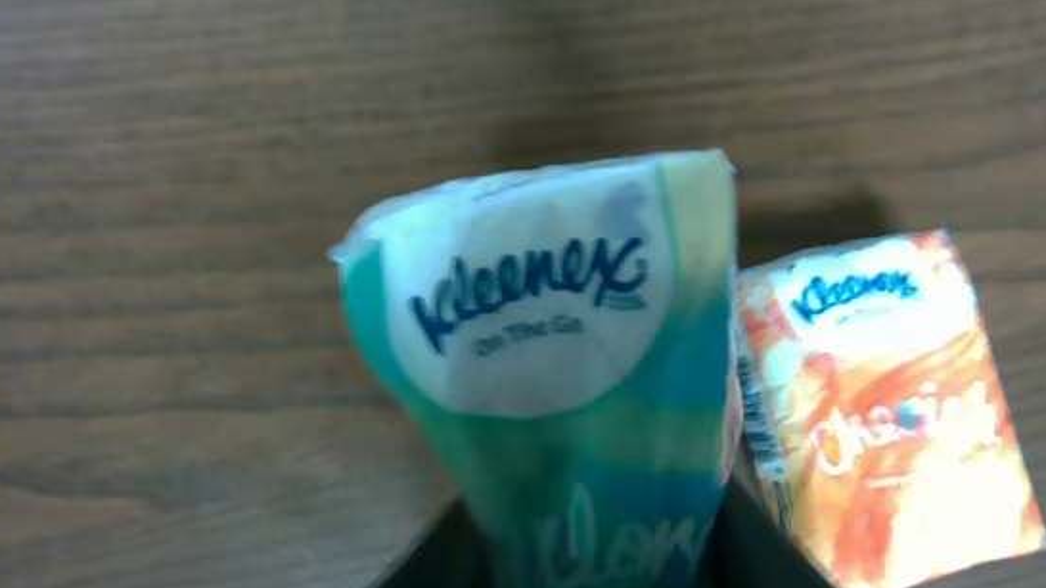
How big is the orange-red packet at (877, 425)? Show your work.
Actual size ≈ 7.3 cm
Edge pixels: (825, 250), (925, 582)
Size in the image = sqrt((925 - 825)^2 + (582 - 250)^2) = 347 px
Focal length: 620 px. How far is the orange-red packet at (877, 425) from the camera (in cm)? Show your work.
Depth = focal length * actual size / size in the image = 620 * 7.3 / 347 = 13.0 cm
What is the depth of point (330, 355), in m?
0.155
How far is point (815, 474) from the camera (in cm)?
13.2
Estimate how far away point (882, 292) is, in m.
0.137
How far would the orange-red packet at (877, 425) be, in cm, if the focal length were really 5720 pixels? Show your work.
Depth = focal length * actual size / size in the image = 5720 * 7.3 / 347 = 120.3 cm
